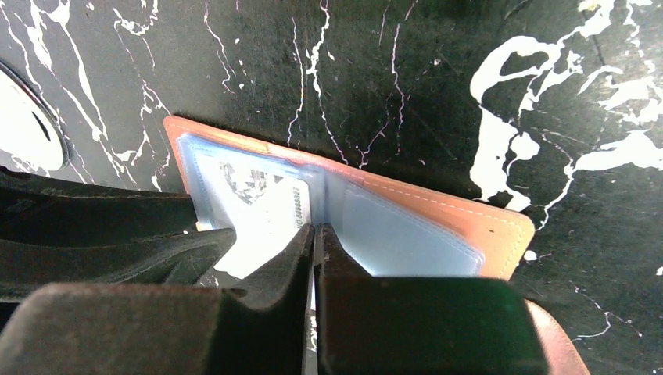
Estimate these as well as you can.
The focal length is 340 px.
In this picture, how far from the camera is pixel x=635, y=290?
0.110 m
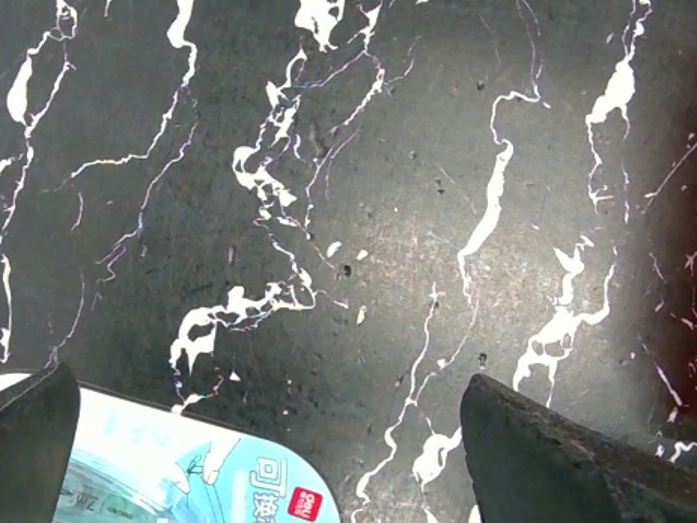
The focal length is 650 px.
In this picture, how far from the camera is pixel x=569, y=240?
0.270 m
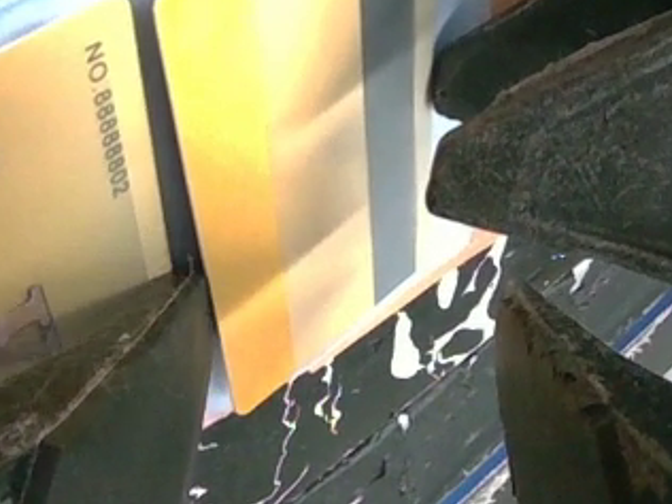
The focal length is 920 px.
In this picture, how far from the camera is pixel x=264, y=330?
0.165 m
